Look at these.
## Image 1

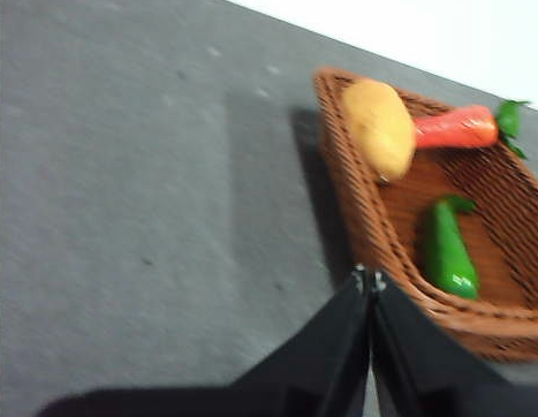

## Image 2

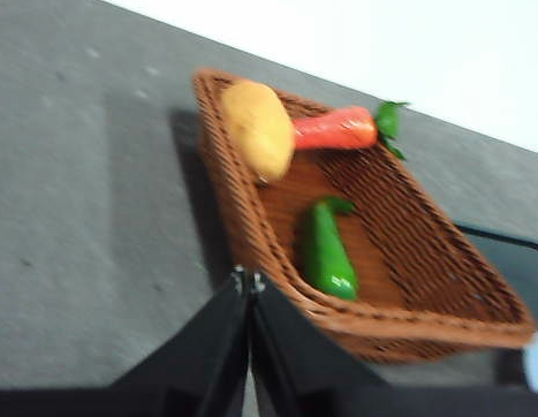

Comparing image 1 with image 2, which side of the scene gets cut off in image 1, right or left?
Right.
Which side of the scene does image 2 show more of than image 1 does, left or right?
Right.
